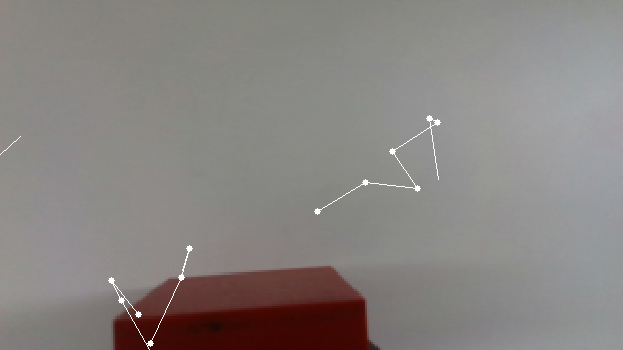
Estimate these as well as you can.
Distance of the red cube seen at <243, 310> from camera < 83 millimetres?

no

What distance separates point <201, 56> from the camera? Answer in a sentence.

The estimated depth of point <201, 56> from the camera is 160 millimetres.

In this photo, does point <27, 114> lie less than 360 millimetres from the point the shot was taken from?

yes

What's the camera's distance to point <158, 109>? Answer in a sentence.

The photo places point <158, 109> at a depth of 162 millimetres.

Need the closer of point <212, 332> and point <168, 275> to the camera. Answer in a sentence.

Comparing point <212, 332> and point <168, 275>, the smaller distance from the camera belongs to point <212, 332>.

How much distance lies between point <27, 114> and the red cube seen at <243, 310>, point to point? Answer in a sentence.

The vector from point <27, 114> to the red cube seen at <243, 310> has a length of 121 millimetres.

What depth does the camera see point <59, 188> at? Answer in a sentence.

From the viewpoint of this photo, point <59, 188> is 166 millimetres away.

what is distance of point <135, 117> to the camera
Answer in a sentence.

From the look of it, point <135, 117> is 163 millimetres from the camera.

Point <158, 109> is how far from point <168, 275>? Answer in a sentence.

The real-world distance between point <168, 275> and point <158, 109> is approximately 63 millimetres.

